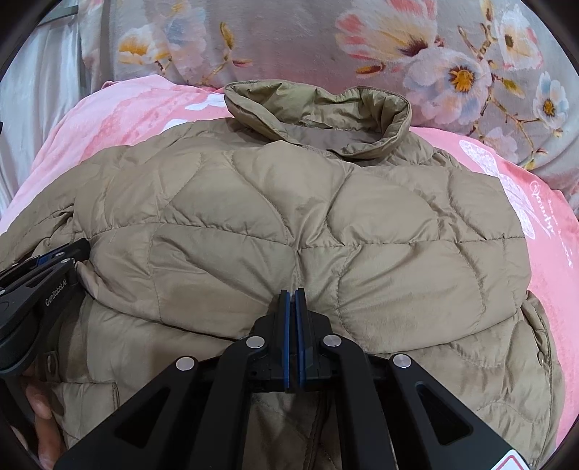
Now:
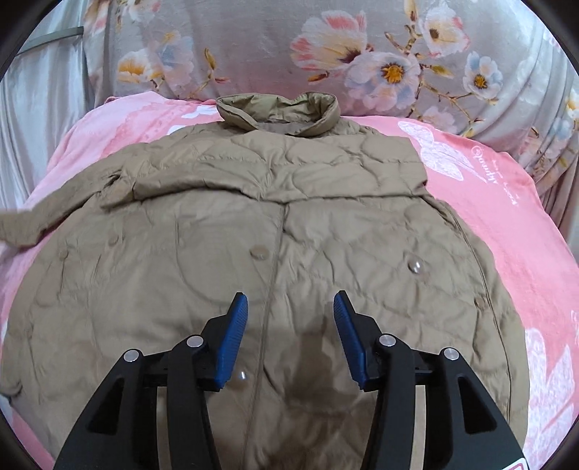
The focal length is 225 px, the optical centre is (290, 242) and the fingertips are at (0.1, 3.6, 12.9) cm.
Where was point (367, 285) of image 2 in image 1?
out of view
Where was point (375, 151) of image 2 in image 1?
[473, 211]
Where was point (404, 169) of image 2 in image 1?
[508, 254]
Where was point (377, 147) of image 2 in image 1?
[472, 201]
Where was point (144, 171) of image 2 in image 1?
[96, 222]
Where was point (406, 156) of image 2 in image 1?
[510, 224]
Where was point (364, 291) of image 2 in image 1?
out of view
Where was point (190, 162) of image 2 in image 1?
[150, 221]
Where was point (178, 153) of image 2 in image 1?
[136, 192]
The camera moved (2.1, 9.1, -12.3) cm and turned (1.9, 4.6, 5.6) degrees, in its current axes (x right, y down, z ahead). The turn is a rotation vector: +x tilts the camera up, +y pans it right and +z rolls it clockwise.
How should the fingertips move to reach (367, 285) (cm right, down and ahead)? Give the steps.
Same point in image 1: out of view, so can't triangulate
Depth: about 14.6 cm
Right of the camera: about 5.3 cm
Down from the camera: about 3.0 cm
From the fingertips = (right, down, depth) - fingertips = (5.3, 3.0, 14.6) - (0.1, 3.6, 12.9) = (5.2, -0.6, 1.7) cm
Between the fingers? no
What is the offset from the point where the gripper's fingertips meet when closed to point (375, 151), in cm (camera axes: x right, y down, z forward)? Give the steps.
Same point in image 1: (473, 211)
Lens distortion: too large to triangulate
Depth: about 28.0 cm
Right of the camera: about 11.9 cm
Down from the camera: about -12.7 cm
From the fingertips = (right, down, depth) - fingertips = (11.9, -12.7, 28.0) - (0.1, 3.6, 12.9) = (11.8, -16.3, 15.1) cm
Between the fingers? no
